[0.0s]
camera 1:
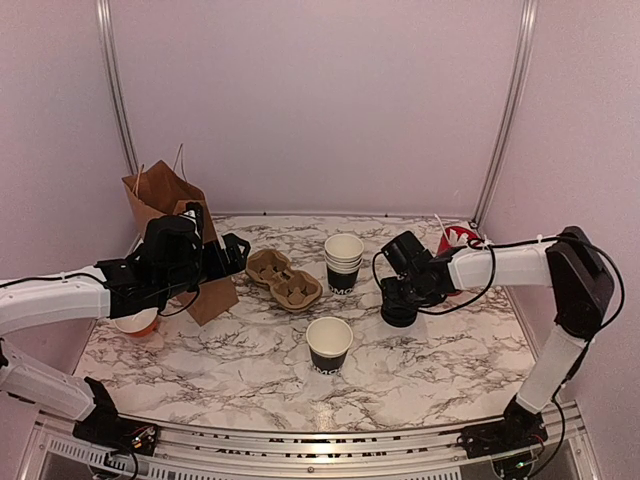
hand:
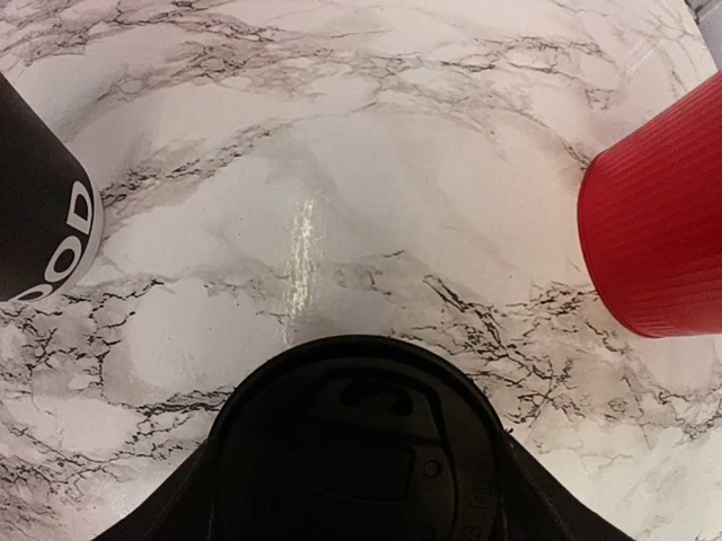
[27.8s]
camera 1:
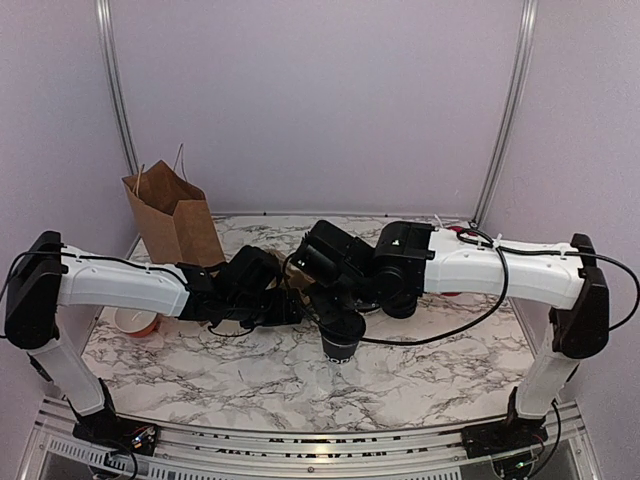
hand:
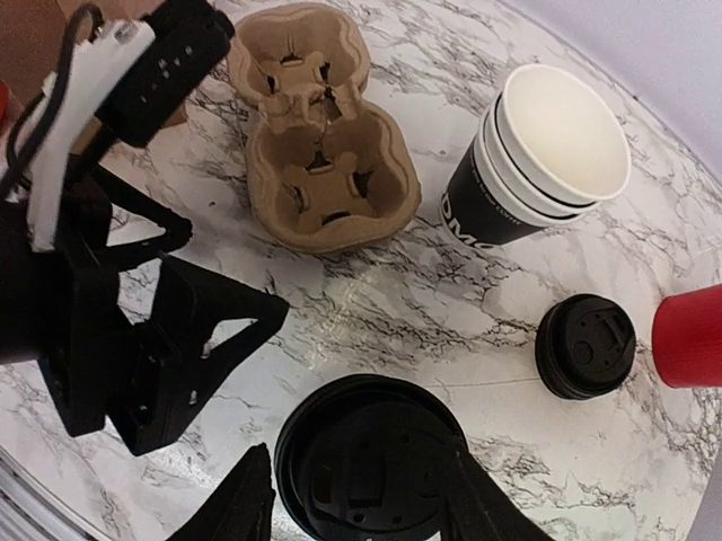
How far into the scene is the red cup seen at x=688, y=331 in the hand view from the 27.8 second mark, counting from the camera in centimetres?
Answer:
The depth is 27.6 centimeters.
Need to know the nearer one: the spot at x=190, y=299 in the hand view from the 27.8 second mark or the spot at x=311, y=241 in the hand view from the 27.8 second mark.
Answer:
The spot at x=190, y=299 in the hand view from the 27.8 second mark, I think.
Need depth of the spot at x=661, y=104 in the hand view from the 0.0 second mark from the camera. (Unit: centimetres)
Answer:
Close to 18.8 centimeters.
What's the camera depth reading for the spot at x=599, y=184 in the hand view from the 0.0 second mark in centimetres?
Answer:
Its depth is about 15.2 centimeters.
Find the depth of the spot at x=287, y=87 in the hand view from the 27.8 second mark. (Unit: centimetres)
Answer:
Roughly 29.8 centimeters.
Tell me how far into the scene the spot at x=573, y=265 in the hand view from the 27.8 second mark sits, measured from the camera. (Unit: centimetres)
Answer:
32.4 centimeters, roughly.
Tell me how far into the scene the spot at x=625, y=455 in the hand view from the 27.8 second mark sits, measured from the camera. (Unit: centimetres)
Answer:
28.8 centimeters, roughly.
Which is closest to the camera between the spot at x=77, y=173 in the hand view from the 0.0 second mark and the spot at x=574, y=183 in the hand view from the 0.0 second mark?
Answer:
The spot at x=77, y=173 in the hand view from the 0.0 second mark is closest.
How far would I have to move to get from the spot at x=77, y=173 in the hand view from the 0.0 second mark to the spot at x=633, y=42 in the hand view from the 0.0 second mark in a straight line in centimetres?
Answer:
About 34.2 centimeters apart.
